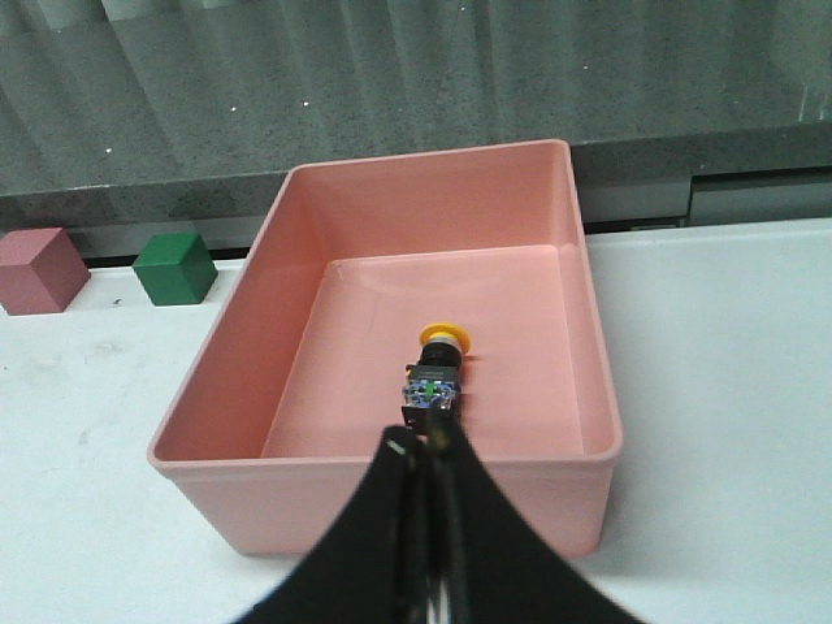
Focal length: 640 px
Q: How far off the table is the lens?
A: 13.7in
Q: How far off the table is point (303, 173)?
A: 3.9in
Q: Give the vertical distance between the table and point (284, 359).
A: 0.7in
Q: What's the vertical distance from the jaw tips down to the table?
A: 9.9in
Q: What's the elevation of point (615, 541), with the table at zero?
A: 0.0in
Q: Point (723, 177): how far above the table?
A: 1.7in
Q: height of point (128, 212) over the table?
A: 2.5in
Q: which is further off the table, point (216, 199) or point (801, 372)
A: Point (216, 199)
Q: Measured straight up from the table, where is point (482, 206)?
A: 2.0in
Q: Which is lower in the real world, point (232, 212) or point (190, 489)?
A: Point (232, 212)
